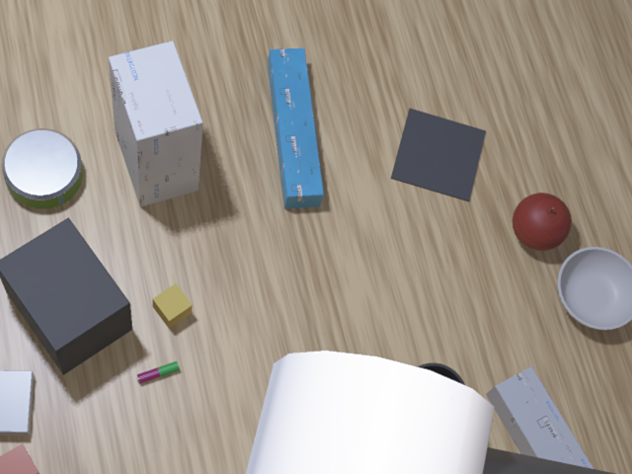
Q: What's the z-distance of the tile at (x=438, y=154) from the camera?
A: 1.34 m
Q: For this image, determine the depth of pixel (x=7, y=428).
A: 1.15 m
Q: Tell me the distance between the camera and the box at (x=294, y=128).
A: 1.29 m
Q: Work out how far the bowl at (x=599, y=288) is from the camera's viewpoint.
A: 1.30 m
